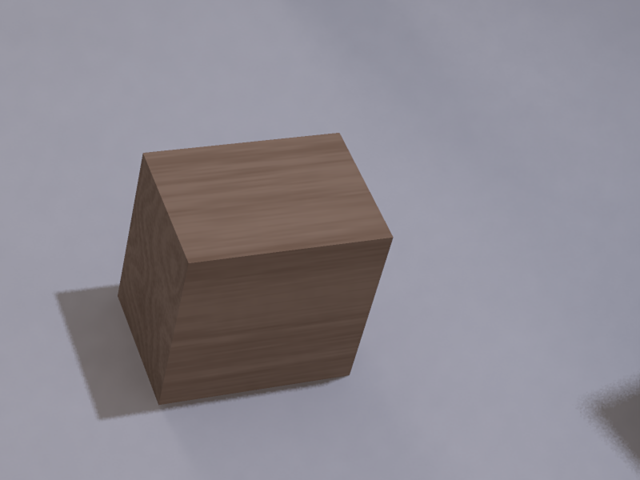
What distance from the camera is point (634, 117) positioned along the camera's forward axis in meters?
0.734

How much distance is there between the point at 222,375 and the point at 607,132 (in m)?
0.215

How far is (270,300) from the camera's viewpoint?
567 millimetres

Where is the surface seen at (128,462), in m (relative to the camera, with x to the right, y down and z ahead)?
(-0.058, 0.067, 0.568)

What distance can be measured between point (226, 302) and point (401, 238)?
11.6 centimetres

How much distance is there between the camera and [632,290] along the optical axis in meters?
0.665

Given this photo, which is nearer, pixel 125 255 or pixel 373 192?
pixel 125 255

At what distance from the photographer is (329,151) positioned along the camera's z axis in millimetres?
587

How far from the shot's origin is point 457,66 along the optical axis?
2.412 ft

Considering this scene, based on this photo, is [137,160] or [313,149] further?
[137,160]

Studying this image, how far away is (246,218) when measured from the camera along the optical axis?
0.559 metres

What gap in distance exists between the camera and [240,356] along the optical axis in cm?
58.2

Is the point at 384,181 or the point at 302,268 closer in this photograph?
the point at 302,268

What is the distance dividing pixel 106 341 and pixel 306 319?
0.222 ft

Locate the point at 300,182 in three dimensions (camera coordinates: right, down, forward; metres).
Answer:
(-0.006, -0.018, 0.575)

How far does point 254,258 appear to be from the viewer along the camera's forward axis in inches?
21.67

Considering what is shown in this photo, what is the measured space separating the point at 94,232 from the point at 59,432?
8.7 centimetres
